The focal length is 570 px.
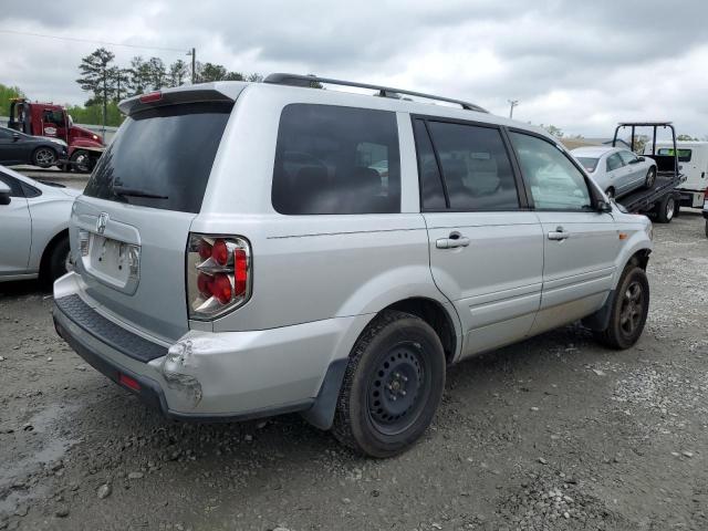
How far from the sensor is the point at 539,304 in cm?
379

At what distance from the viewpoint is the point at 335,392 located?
2650 mm

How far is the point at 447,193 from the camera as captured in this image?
3.19m

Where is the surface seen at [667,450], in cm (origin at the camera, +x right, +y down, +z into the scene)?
(178, 105, 325)

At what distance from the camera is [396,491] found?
2.78m

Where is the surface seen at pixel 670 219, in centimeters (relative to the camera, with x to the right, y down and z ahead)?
(925, -134, 1669)

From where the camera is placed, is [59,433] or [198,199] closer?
[198,199]

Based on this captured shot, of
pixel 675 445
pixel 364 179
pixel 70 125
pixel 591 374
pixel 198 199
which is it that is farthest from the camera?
pixel 70 125

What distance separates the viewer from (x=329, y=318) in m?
2.56

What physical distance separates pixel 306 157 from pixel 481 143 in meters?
1.40

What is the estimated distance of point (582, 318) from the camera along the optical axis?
457 cm

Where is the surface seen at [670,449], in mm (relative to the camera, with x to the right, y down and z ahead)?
(1812, 1053, 3270)

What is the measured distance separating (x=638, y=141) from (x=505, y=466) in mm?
25009

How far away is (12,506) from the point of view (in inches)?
100

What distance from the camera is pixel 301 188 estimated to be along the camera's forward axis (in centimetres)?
254

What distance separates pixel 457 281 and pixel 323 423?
1077 millimetres

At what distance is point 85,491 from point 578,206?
3624 millimetres

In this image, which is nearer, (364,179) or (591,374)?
(364,179)

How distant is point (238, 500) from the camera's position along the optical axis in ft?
8.70

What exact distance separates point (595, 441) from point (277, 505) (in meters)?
1.89

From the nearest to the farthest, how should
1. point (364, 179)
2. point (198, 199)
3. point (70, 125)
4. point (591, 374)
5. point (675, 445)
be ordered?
point (198, 199) → point (364, 179) → point (675, 445) → point (591, 374) → point (70, 125)

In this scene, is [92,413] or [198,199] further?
[92,413]

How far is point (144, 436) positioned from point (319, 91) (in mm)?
2091
